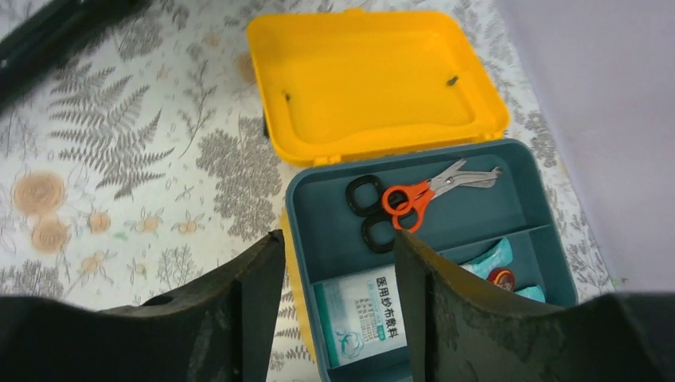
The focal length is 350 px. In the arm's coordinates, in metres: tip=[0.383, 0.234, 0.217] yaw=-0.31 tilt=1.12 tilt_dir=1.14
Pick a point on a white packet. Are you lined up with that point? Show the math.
White packet: at (357, 298)
Going straight down, the gripper lands at: (303, 252)
Offset right in the picture ≈ 0.039 m
Offset up in the picture ≈ -0.032 m
Picture right, in the arm's axes = (cos(yaw), sin(yaw)) = (cos(-0.31), sin(-0.31)) = (0.952, -0.305)
Picture up, in the arm's axes = (-sin(yaw), cos(yaw)) = (0.305, 0.952)
Move = offset right × picture right + offset up × picture up = 0.039 × (0.952, -0.305) + (-0.032) × (0.305, 0.952) = (0.027, -0.042) m
Target = tip + move = (0.383, 0.234) + (0.027, -0.042) = (0.410, 0.192) m
Distance to move = √(0.027² + (-0.042)²) = 0.050 m
Lined up (within 0.02 m)? 0.050 ≥ 0.02, so no
